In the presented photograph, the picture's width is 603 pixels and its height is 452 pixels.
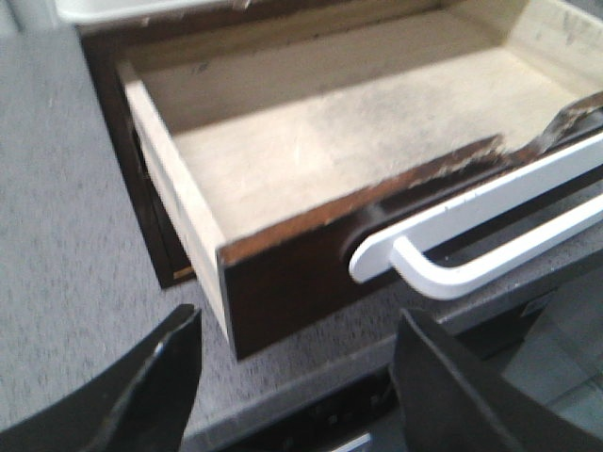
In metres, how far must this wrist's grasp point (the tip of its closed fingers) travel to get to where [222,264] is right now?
0.054

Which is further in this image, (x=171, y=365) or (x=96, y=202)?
(x=96, y=202)

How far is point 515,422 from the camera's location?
69mm

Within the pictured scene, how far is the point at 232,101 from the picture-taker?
35.3 cm

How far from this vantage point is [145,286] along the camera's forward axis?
0.376 meters

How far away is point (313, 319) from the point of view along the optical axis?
22.4cm

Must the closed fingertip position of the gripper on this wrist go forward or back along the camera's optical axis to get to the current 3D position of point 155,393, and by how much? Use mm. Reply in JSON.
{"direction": "back", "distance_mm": 37}

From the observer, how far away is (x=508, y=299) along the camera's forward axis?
1.248ft

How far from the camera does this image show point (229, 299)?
174 mm

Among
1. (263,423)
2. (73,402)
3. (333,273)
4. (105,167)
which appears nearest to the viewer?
(73,402)

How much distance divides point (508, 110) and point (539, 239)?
17.8 centimetres

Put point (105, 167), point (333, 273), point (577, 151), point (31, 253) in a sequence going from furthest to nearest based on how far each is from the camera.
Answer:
point (105, 167) → point (31, 253) → point (577, 151) → point (333, 273)

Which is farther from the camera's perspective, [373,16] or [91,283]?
[373,16]

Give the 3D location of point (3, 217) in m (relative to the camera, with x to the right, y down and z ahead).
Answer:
(-0.271, 0.009, 0.425)

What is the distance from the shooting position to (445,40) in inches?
16.40

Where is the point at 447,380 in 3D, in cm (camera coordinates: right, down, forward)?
(2.6, 3.1, 8.4)

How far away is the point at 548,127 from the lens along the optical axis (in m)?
0.237

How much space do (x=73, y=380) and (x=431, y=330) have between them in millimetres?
304

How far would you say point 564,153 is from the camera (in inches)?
9.34

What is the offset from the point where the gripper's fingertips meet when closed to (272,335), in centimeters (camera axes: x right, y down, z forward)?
(-1.3, 2.6, 9.7)

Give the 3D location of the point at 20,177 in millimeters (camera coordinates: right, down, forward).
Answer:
(-277, -29, 462)

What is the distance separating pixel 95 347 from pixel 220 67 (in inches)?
9.21

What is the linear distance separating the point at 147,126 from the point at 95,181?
258 millimetres

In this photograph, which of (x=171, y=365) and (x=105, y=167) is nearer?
(x=171, y=365)

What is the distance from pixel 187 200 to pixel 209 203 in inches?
3.30

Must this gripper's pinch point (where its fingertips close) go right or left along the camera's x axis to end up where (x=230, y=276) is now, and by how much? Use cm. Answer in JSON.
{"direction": "left", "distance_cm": 2.5}

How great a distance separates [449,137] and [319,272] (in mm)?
183
